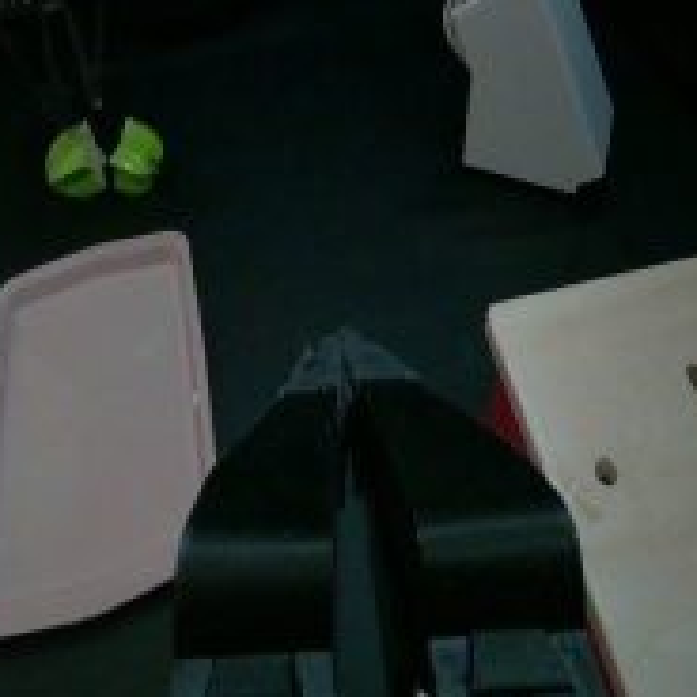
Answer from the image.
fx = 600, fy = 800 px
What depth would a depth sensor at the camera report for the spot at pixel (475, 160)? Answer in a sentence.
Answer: The distance from the camera to the spot at pixel (475, 160) comes out to 451 mm.
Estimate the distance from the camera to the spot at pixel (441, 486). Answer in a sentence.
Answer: Looking through the camera, the spot at pixel (441, 486) is about 83 mm away.
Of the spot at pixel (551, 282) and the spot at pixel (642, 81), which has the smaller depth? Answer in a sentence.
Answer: Between the spot at pixel (642, 81) and the spot at pixel (551, 282), the nearer to the camera turns out to be the spot at pixel (551, 282).
